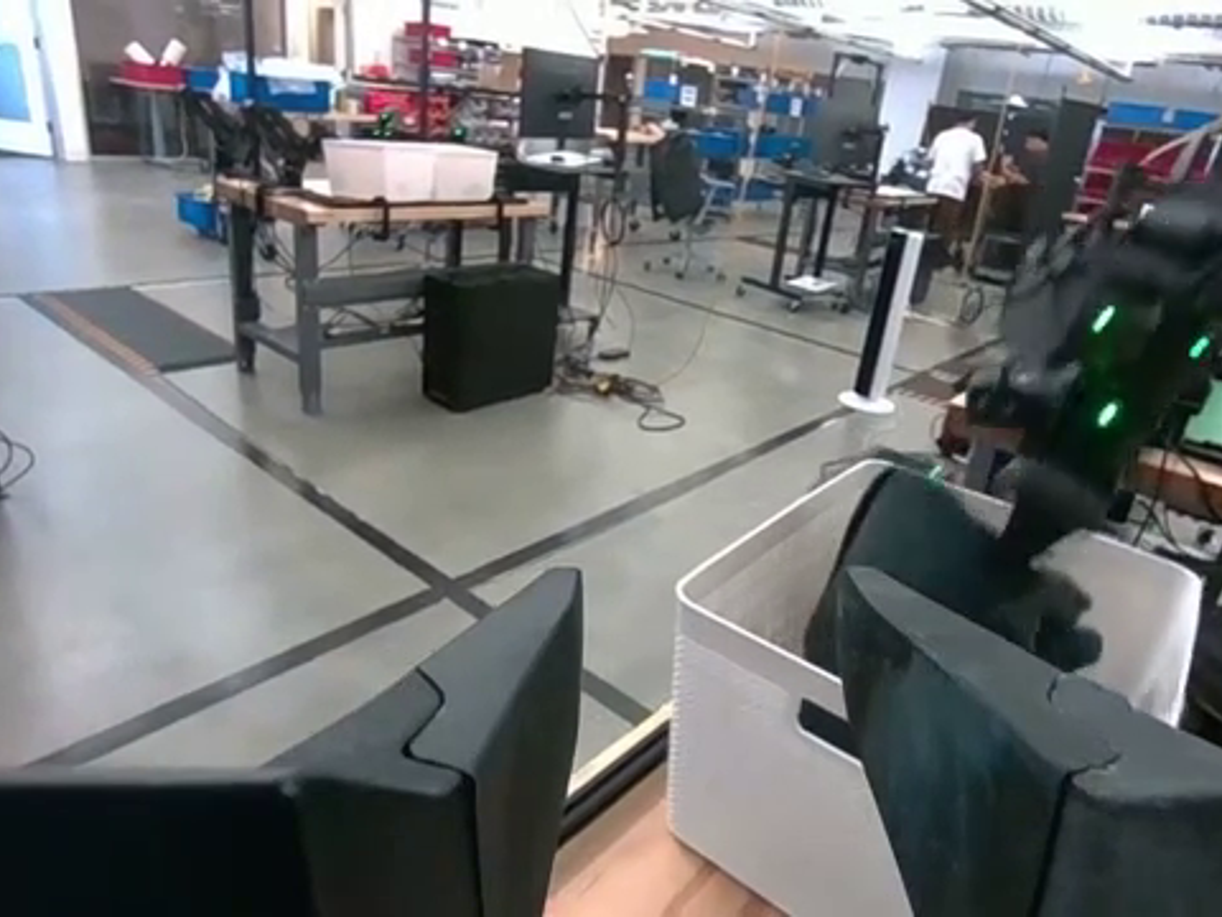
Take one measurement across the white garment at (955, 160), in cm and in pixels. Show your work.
True span ≈ 44.0 cm
Edges: (945, 194), (966, 129)
Apparent span = √((966 − 945)² + (194 − 129)²) = 68 px
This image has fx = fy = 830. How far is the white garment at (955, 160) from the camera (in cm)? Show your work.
Depth = focal length × true span ÷ apparent span = 830 × 44.0 ÷ 68 = 537.1 cm
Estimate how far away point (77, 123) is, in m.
6.414
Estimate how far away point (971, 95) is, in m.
5.563
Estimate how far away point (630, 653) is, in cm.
231.0
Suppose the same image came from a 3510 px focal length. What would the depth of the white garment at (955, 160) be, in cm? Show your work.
Depth = focal length × true span ÷ apparent span = 3510 × 44.0 ÷ 68 = 2271.2 cm
